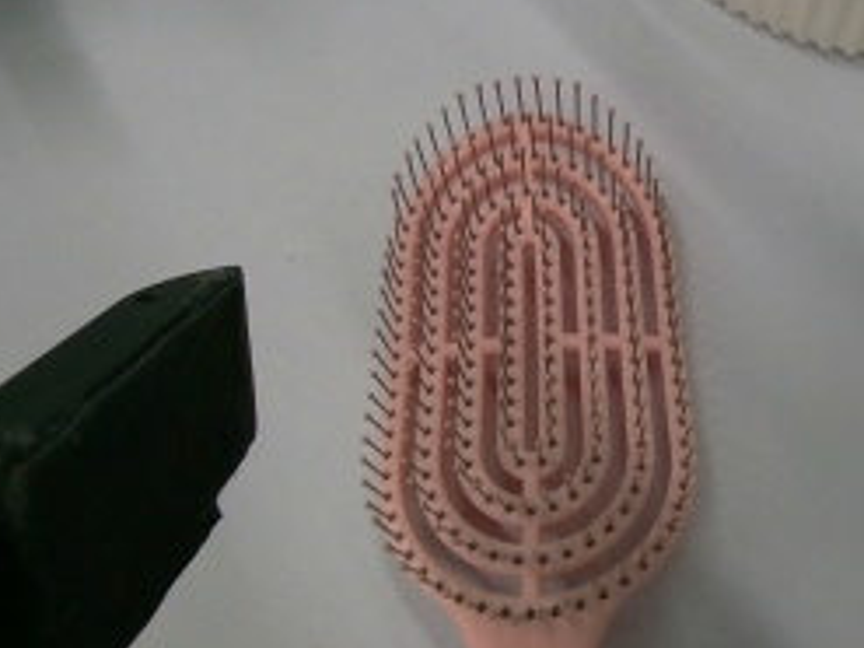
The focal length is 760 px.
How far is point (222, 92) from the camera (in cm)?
23.7
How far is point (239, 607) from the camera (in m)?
0.17
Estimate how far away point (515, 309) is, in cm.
18.0
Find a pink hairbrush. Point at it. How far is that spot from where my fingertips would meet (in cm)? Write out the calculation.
Where the fingertips would meet: pixel (604, 278), depth: about 11.2 cm
Pink hairbrush: pixel (533, 432), depth: about 16.8 cm
Ahead = object depth - fingertip depth = 16.8 - 11.2 = 5.6 cm
Right of the fingertips: about -1.1 cm
Down from the fingertips: about 3.7 cm
Total distance = sqrt(ahead^2 + right^2 + down^2) = sqrt(5.6^2 + (-1.1)^2 + 3.7^2) = 6.8 cm
